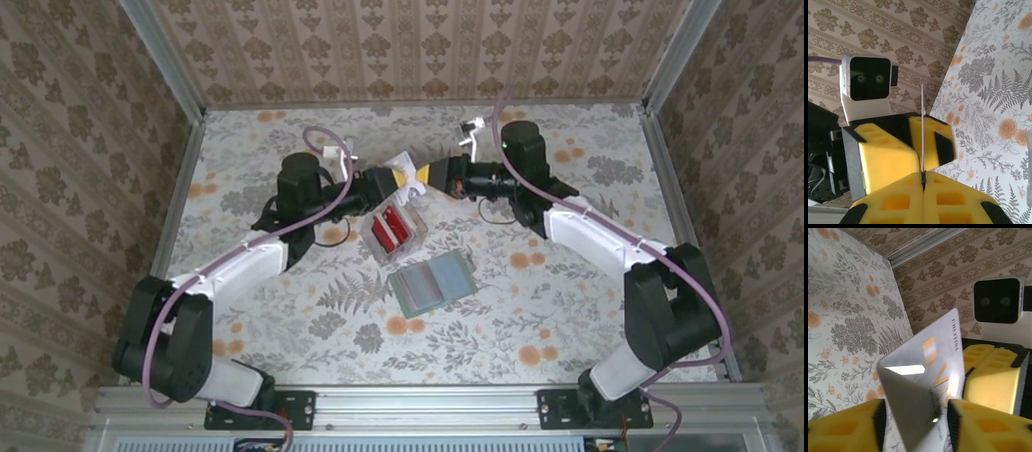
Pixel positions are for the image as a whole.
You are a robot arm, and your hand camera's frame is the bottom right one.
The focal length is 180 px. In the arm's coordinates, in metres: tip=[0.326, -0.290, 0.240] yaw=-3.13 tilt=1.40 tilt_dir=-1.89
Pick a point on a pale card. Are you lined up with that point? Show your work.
Pale card: pixel (926, 382)
Where the gripper would land, going straight down: (917, 406)
Offset right in the image ≈ -0.009 m (measured parallel to the ground, though from here the point appears right of the landing spot)
Offset up in the image ≈ 0.007 m
Image right, in the arm's axes = (cos(yaw), sin(yaw)) = (cos(-3.13), sin(-3.13)) = (-1.000, -0.012)
Image up, in the arm's axes = (-sin(yaw), cos(yaw)) = (0.012, -1.000)
Move = offset right × image right + offset up × image up = -0.009 × (-1.000, -0.012) + 0.007 × (0.012, -1.000) = (0.009, -0.007) m
New position = tip + move = (0.326, -0.290) + (0.009, -0.007) = (0.335, -0.297) m
Distance to move = √(0.009² + (-0.007)²) = 0.011 m
Lined up (within 0.02 m)? 0.011 < 0.02, so yes
